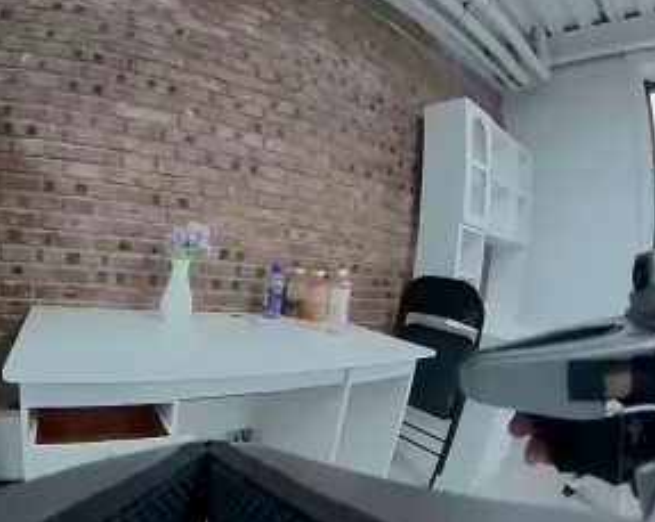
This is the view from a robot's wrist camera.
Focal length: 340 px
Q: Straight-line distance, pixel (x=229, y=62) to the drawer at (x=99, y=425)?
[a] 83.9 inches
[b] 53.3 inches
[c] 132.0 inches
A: b
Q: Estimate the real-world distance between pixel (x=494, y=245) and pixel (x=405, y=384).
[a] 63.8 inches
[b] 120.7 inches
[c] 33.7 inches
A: a
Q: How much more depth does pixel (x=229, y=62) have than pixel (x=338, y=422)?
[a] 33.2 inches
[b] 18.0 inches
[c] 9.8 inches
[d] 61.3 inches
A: c
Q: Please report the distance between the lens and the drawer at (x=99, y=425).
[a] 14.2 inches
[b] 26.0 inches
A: b
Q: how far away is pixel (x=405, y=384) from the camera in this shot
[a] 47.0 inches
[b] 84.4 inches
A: a
